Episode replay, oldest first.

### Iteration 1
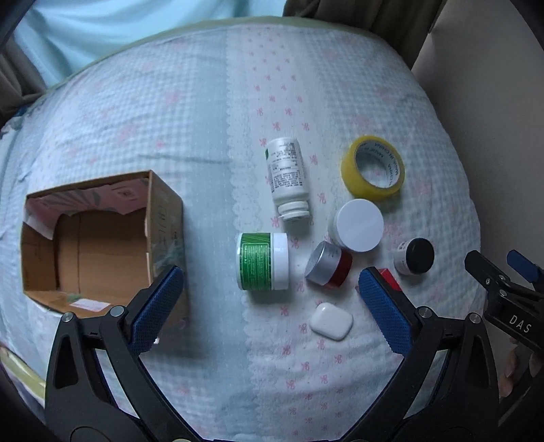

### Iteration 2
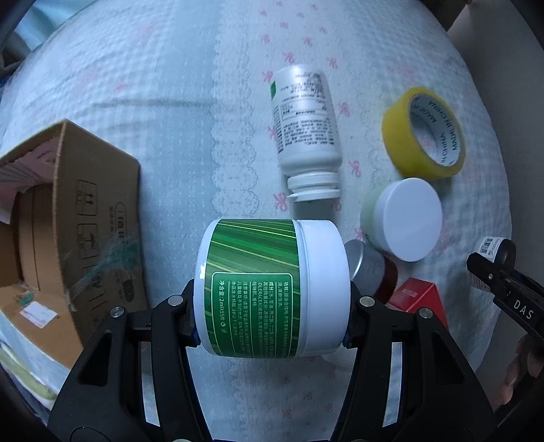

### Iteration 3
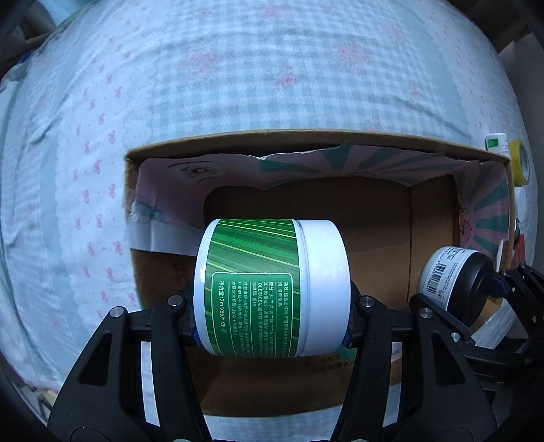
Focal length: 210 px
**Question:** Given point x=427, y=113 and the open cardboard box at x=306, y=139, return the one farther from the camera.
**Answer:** Point x=427, y=113.

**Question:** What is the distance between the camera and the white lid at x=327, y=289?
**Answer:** 2.9 inches.

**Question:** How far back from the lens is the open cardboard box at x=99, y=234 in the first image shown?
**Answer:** 9.5 inches.

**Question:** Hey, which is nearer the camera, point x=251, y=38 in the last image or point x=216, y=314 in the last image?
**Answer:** Point x=216, y=314 in the last image.

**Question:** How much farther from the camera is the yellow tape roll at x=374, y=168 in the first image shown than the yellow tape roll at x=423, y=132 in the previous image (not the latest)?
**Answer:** 4.6 inches.

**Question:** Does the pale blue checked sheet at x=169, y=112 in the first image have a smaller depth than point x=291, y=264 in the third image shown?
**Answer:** Nope.

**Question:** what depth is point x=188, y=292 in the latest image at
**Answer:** 3.4 inches.

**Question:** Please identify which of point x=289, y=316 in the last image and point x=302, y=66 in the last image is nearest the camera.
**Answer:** Point x=289, y=316 in the last image.

